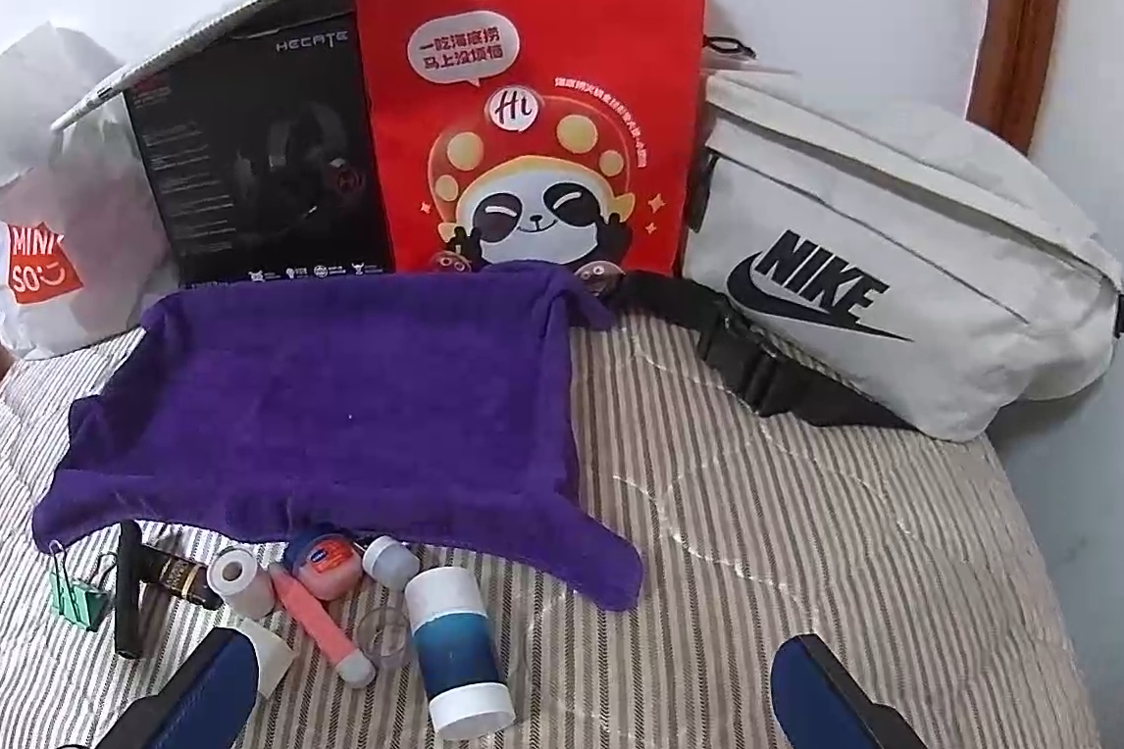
Q: Suppose the photo fades out column by column, beginning on the left. Is the small red-and-blue jar at pixel x=328, y=557 gone before the middle of the picture? Return JSON.
A: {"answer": "yes"}
Q: Which way, right or left, should the view swing so the shot moves off the white roll at pixel x=236, y=576 and onto the white Nike pouch at pixel x=896, y=268? Return JSON.
A: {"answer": "right"}
Q: Which side should I shove the small red-and-blue jar at pixel x=328, y=557 from, right or left, so it slides out of the frame across the more distant side edge? Return JSON.
A: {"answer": "left"}
